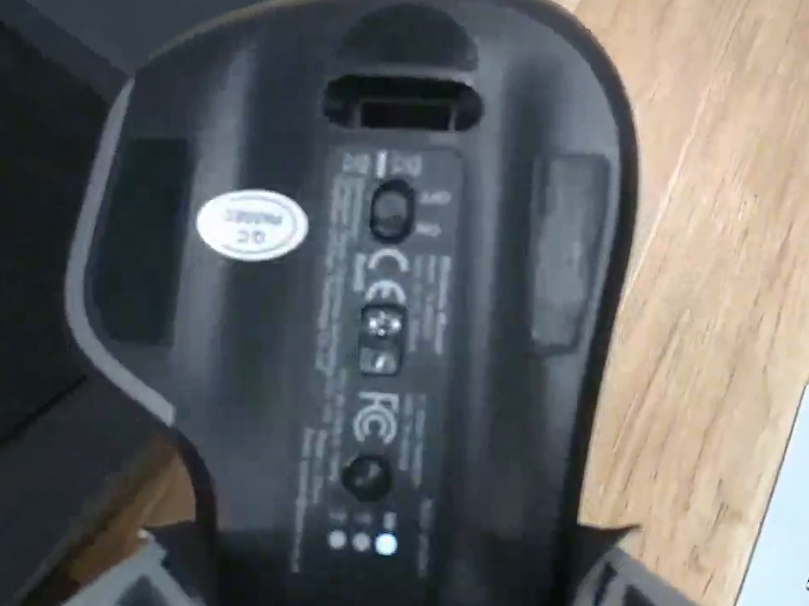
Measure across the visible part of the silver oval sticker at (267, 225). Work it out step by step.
Real size ≈ 1.6 cm
Opposite edges: (196, 225), (308, 225)
Size in pixels = 308 - 196 = 112 px
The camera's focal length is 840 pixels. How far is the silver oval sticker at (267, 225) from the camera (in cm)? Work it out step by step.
Depth = focal length · real size / size in pixels = 840 · 1.6 / 112 = 12.0 cm
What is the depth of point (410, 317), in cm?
10.9
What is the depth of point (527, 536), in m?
0.104
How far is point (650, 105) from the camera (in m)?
0.415
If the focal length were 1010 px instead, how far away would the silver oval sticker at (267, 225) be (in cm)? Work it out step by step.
Depth = focal length · real size / size in pixels = 1010 · 1.6 / 112 = 14.4 cm
